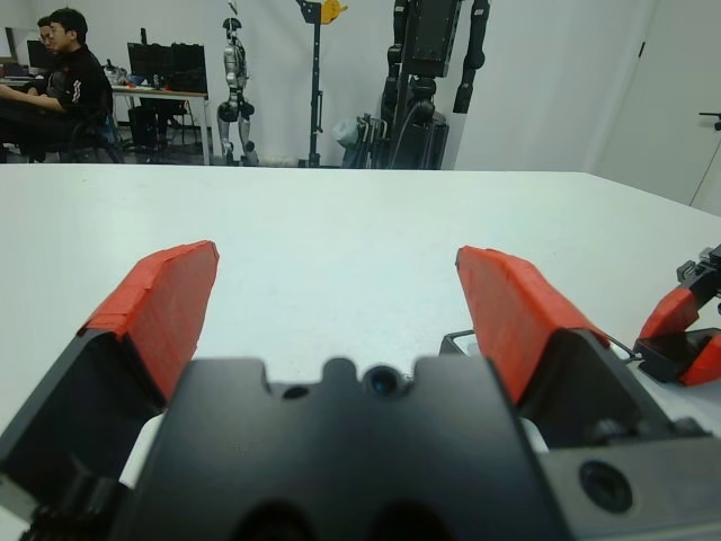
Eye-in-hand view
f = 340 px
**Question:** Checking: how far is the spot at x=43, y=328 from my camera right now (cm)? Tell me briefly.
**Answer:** The depth of the spot at x=43, y=328 is 20.6 cm.

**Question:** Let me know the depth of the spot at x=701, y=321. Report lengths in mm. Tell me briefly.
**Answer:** Looking through the camera, the spot at x=701, y=321 is about 307 mm away.

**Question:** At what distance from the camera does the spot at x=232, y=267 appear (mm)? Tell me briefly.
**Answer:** The spot at x=232, y=267 has a depth from the camera of 303 mm.

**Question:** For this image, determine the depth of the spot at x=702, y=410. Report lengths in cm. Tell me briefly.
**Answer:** The spot at x=702, y=410 appears at a camera distance of 20.1 cm.

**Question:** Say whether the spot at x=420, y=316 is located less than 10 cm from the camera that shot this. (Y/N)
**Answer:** N

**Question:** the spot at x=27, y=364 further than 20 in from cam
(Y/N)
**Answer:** N

